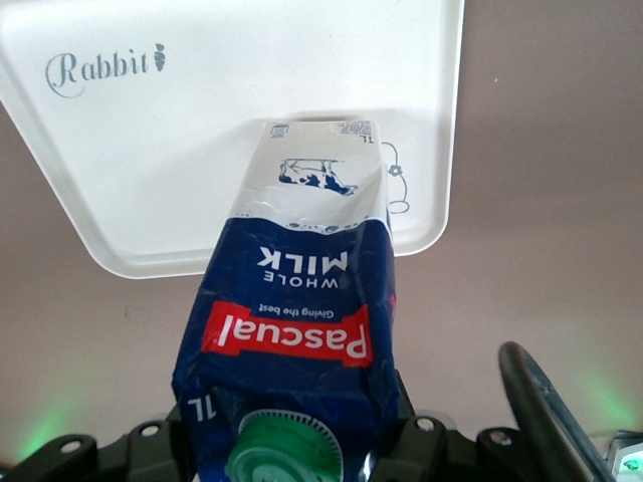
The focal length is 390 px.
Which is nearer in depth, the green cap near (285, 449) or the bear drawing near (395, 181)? green cap
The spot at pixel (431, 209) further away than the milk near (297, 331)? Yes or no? yes
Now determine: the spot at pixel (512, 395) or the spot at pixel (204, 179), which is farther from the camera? spot at pixel (204, 179)
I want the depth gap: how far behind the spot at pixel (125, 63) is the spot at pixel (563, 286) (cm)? 12
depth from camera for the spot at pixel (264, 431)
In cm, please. 10
